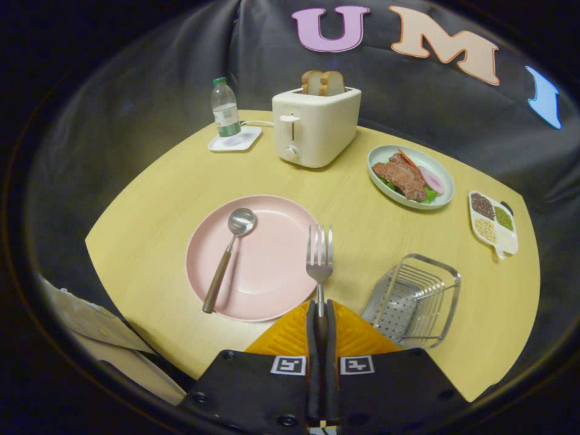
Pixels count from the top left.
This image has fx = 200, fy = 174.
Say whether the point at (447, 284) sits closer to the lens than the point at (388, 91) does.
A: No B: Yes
B: Yes
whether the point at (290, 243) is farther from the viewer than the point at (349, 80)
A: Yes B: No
B: No
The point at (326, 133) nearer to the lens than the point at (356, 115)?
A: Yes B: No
A: Yes
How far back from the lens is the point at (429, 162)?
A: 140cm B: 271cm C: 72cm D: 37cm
D: 37cm
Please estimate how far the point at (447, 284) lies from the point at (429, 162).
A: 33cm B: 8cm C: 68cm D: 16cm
A: 33cm
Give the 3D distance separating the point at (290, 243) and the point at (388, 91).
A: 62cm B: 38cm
A: 62cm
